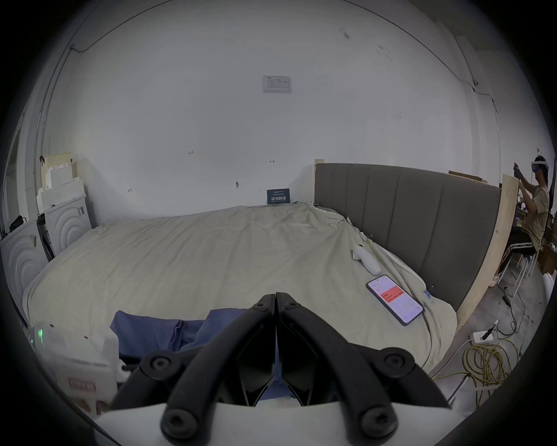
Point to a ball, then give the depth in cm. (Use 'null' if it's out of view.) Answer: null
Give a pixel on a phone, and its distance along the optical axis in cm. (Use 'null' if it's out of view.) Answer: [395, 298], 31.5 centimeters
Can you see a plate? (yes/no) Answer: no
